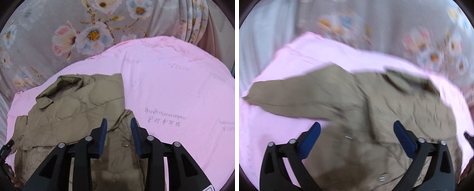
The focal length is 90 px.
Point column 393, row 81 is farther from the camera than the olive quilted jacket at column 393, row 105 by 7.8 centimeters.
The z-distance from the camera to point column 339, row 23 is 39.5 centimeters.
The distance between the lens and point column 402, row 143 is 7.8 centimeters.
